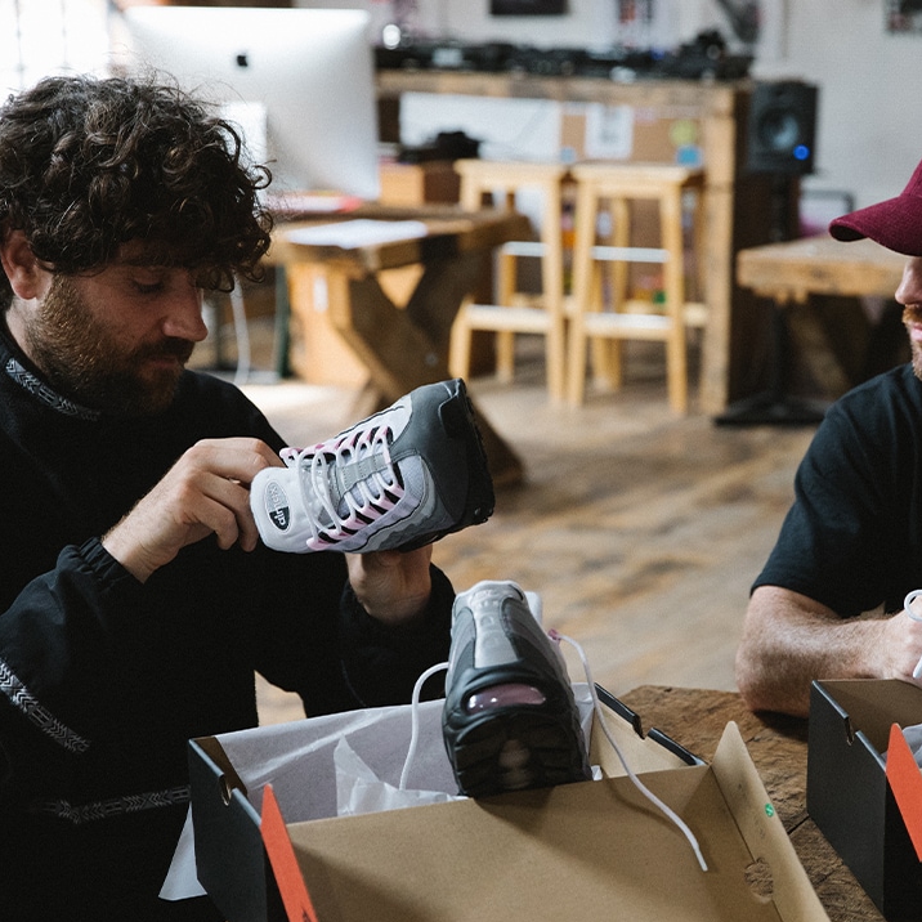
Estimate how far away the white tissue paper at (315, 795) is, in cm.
104.2
